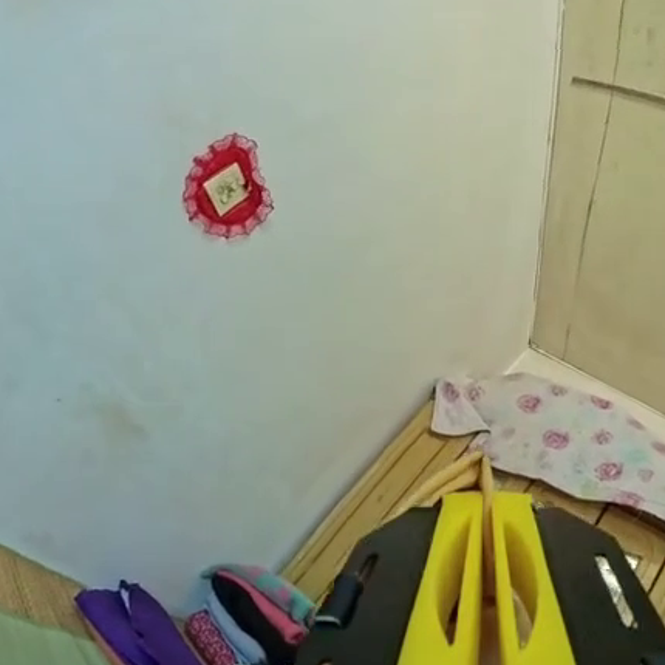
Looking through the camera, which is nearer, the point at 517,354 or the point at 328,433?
the point at 328,433

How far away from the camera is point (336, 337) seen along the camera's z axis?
66.38 inches

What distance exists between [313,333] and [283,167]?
57.9 cm

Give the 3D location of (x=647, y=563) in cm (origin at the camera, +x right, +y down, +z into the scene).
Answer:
(127.5, 88.3, 127.6)

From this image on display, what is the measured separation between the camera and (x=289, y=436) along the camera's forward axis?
66.50 inches

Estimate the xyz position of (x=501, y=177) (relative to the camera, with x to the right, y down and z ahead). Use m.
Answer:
(0.707, -0.761, 1.954)

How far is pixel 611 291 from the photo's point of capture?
2.139 metres

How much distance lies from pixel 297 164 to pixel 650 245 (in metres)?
1.673

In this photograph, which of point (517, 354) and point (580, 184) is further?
point (517, 354)

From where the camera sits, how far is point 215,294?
129.8 cm

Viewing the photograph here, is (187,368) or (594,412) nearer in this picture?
(187,368)

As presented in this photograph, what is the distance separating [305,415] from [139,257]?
34.63 inches

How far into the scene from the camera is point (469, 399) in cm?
204.3

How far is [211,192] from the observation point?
116.3 cm

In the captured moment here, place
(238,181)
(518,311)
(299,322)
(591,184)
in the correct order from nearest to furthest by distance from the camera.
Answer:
1. (238,181)
2. (299,322)
3. (591,184)
4. (518,311)

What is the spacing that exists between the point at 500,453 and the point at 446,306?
29.13 inches

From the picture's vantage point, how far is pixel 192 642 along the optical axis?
131.2cm

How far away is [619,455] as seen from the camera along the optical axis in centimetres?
154.3

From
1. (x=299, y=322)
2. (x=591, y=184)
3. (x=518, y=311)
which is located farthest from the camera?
(x=518, y=311)

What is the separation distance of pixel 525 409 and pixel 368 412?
29.04 inches

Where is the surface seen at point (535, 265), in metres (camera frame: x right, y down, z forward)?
(1.163, -0.465, 2.504)

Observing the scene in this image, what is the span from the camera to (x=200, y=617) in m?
1.420

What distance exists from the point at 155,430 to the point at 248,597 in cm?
69.7
